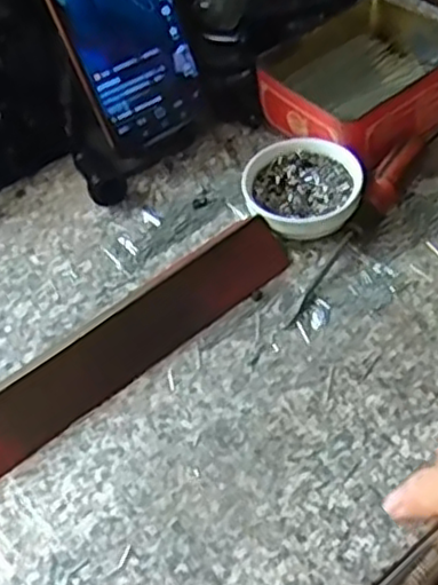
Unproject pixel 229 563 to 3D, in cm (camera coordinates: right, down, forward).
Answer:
(0.5, 12.1, 35.0)

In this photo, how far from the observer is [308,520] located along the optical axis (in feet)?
1.170

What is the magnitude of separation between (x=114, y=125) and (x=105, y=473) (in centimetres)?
22.8

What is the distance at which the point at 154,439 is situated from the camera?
0.395 metres

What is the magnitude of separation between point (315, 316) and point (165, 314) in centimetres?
8.4

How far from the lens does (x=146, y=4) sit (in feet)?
1.575

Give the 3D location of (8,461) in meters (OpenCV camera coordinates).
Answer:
(-0.106, 0.085, 0.398)

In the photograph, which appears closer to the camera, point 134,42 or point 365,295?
point 365,295

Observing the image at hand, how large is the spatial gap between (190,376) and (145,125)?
7.27 inches

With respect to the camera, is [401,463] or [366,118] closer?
[401,463]

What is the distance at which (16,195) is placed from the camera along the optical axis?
53.0 centimetres

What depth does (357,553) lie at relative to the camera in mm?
344

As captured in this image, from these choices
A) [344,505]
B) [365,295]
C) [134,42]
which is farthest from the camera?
[134,42]

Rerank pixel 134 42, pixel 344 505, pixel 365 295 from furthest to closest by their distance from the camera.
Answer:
pixel 134 42
pixel 365 295
pixel 344 505

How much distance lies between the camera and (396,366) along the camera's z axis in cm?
40.1

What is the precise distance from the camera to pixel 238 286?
44.3 centimetres

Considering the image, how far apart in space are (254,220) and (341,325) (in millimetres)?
83

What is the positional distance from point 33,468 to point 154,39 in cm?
27.6

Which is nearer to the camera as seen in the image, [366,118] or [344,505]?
[344,505]

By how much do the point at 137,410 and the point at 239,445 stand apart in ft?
0.194

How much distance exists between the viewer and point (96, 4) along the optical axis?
46.7cm

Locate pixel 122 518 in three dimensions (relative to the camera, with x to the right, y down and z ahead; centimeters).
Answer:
(-4.5, 10.6, 37.1)

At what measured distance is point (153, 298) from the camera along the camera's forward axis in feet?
1.402
